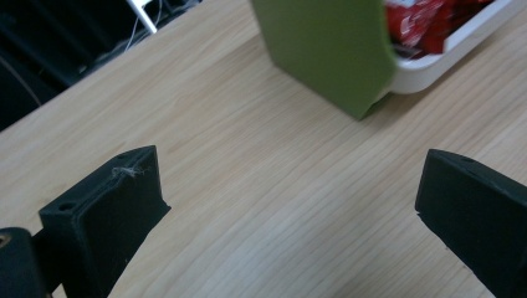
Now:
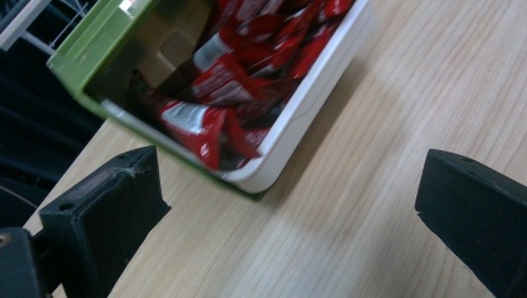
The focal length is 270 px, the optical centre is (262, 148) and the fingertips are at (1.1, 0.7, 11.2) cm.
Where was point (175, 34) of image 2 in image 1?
out of view
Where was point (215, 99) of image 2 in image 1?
out of view
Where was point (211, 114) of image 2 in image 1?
out of view
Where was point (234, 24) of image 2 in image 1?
out of view
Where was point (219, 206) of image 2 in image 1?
[314, 115]
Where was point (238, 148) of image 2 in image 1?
[425, 36]
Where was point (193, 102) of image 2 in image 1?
out of view
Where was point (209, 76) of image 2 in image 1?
out of view
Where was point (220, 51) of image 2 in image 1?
out of view
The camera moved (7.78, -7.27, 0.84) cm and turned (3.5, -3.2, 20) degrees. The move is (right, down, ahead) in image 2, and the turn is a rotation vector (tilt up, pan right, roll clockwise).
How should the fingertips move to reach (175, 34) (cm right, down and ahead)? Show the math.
Same point in image 1: out of view, so can't triangulate
Estimated depth: about 21.7 cm
Right of the camera = (x - centre x) * depth / focal length = (175 - 262) * 21.7 / 270 = -7.0 cm
Down from the camera = (y - centre y) * depth / focal length = (34 - 148) * 21.7 / 270 = -9.2 cm
Offset = (right, down, depth) - fingertips = (-7.0, -9.2, 21.7) - (1.1, 0.7, 11.2) = (-8.1, -9.9, 10.5) cm
Between the fingers? no
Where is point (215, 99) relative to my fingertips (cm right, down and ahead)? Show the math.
Same point in image 1: out of view, so can't triangulate
Estimated depth: about 13.9 cm
Right of the camera = (x - centre x) * depth / focal length = (215 - 262) * 13.9 / 270 = -2.4 cm
Down from the camera = (y - centre y) * depth / focal length = (99 - 148) * 13.9 / 270 = -2.5 cm
Offset = (right, down, depth) - fingertips = (-2.4, -2.5, 13.9) - (1.1, 0.7, 11.2) = (-3.5, -3.2, 2.7) cm
Between the fingers? no
